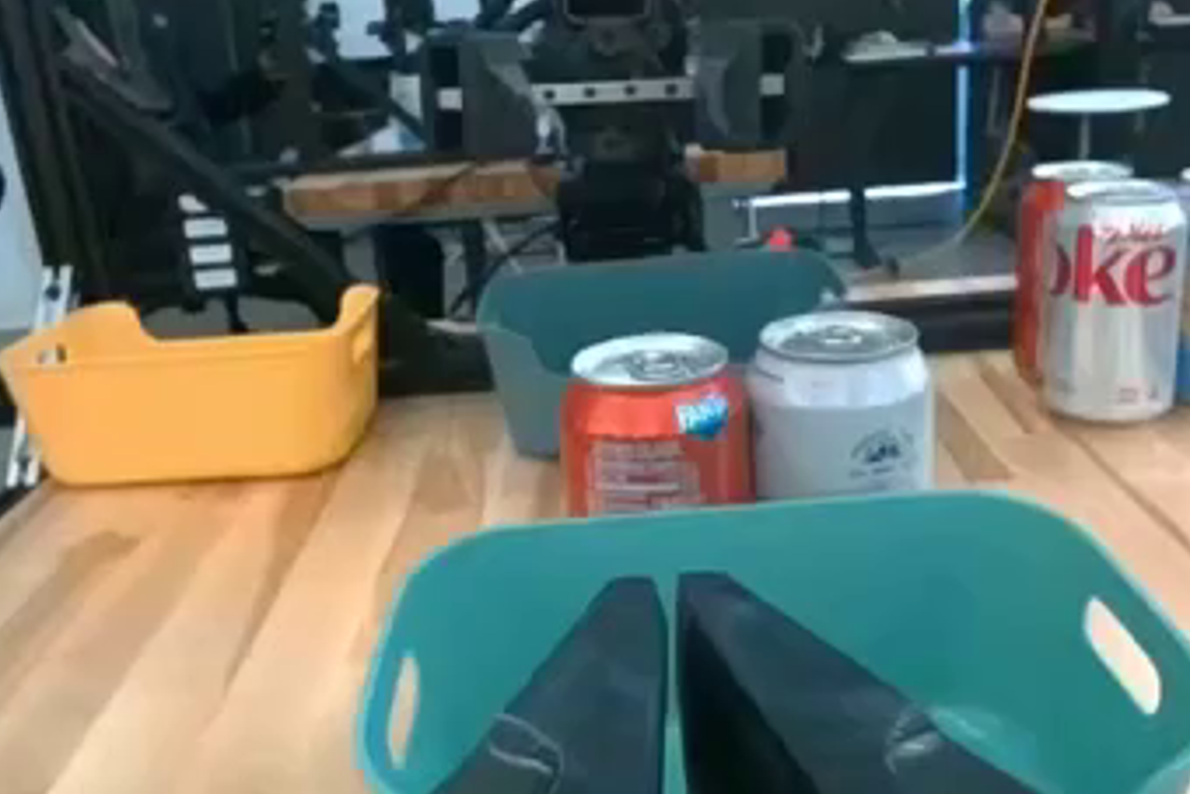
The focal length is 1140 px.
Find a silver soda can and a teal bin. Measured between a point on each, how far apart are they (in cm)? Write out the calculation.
Silver soda can: at (1121, 222), depth ≈ 57.1 cm
Teal bin: at (943, 582), depth ≈ 36.0 cm
Offset across the image ≈ 22.1 cm
Depth offset = 57.1 − 36.0 = 21.1 cm
Straight-line distance = √(offset across the image² + depth offset²) = √(22.1² + 21.1²) = 30.6 cm
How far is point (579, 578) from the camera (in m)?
0.358
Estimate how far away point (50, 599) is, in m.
0.556
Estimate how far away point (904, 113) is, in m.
3.343
